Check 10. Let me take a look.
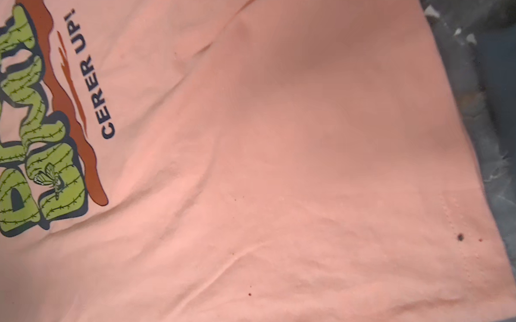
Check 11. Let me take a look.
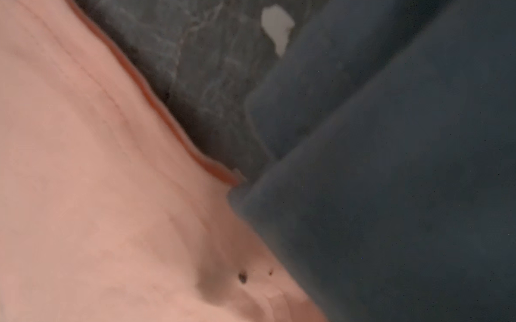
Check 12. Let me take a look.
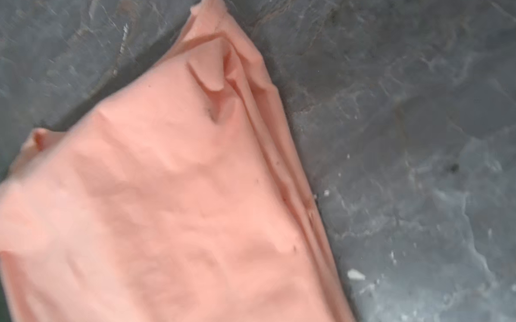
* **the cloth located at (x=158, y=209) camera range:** 0.17 metres.
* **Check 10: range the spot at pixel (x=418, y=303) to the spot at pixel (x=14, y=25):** 0.40 metres.
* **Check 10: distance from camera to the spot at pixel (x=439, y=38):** 0.16 metres.
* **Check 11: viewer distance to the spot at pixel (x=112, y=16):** 0.08 metres.
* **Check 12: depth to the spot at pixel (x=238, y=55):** 0.16 metres.
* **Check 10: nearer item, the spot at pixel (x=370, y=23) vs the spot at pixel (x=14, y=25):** The spot at pixel (x=370, y=23).
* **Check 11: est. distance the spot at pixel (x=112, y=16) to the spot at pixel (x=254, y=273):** 0.08 metres.
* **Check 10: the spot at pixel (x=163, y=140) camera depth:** 0.23 metres.
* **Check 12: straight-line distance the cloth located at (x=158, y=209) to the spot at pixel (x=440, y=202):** 0.15 metres.
